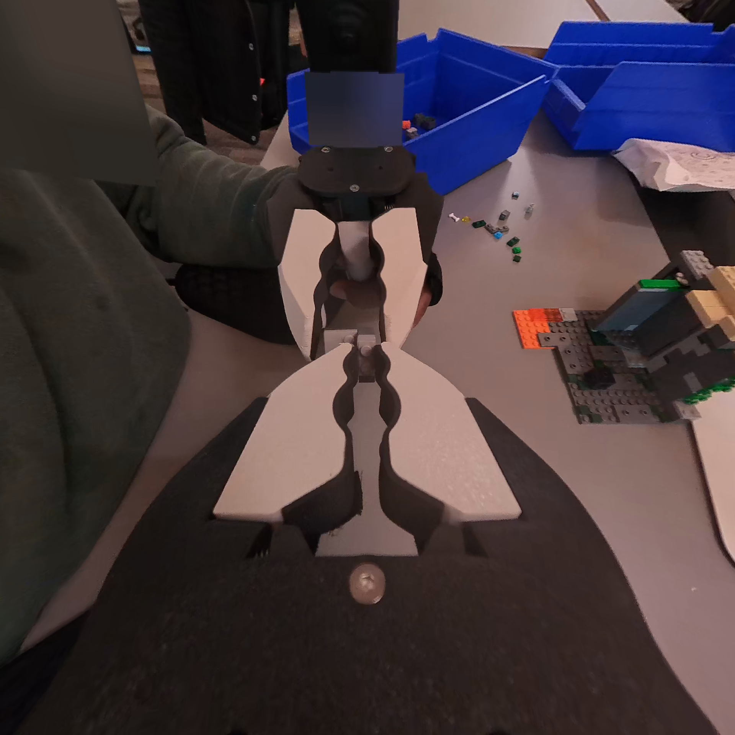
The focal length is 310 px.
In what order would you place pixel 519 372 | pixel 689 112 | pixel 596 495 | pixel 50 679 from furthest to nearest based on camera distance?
pixel 689 112 > pixel 519 372 > pixel 596 495 > pixel 50 679

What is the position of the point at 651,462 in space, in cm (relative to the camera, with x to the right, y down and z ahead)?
(24.3, 8.1, 26.4)

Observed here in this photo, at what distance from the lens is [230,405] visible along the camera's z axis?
0.283 meters

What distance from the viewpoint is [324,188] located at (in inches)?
7.17

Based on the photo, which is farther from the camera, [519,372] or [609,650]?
[519,372]

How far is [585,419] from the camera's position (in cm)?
27.7

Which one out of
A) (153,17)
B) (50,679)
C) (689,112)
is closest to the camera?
(50,679)

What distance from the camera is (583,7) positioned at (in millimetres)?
654

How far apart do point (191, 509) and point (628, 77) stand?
2.105ft

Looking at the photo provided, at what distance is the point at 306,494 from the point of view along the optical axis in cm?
6.7

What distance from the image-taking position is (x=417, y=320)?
0.730 feet

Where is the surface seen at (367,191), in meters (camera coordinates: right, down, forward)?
(0.000, -0.103, 0.181)

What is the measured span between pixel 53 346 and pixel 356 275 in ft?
0.654

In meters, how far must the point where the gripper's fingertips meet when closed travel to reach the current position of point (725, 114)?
0.674

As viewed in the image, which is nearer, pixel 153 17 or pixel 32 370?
pixel 32 370

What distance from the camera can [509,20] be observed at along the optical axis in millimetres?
636

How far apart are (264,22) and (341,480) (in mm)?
1398

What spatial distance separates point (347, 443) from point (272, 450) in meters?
0.019

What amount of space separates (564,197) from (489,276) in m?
0.206

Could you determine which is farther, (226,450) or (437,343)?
(437,343)

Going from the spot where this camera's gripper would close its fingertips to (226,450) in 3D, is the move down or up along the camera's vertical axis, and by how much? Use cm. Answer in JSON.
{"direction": "down", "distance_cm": 3.0}

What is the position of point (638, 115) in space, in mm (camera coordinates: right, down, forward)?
(382, -356, 434)

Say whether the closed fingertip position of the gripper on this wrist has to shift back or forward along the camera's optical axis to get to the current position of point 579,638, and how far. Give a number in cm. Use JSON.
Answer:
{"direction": "back", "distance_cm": 10.0}

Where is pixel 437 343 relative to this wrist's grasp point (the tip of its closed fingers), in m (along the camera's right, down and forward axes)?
(0.072, -0.016, 0.174)

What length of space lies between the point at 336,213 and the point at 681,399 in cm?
33.0

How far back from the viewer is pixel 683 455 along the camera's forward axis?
266 millimetres

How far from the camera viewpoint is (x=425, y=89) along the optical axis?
51.5 cm
